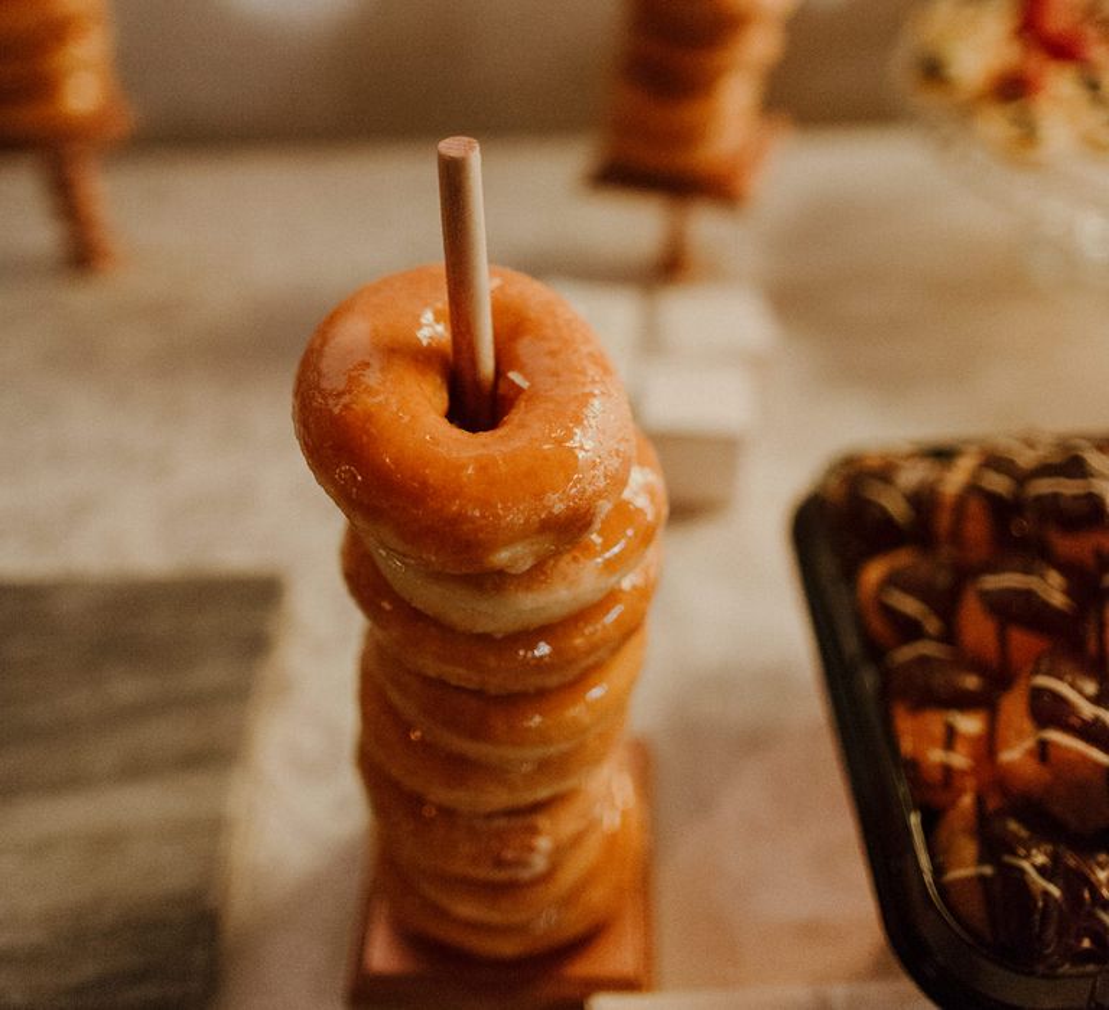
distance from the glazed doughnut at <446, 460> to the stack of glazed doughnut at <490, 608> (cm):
4.8
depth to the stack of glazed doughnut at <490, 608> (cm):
44.2
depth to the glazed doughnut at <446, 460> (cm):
41.5
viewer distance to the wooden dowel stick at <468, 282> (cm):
41.7
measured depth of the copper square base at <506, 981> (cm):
55.6
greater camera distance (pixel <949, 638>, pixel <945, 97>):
pixel <945, 97>
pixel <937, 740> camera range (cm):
51.2
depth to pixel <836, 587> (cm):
56.6
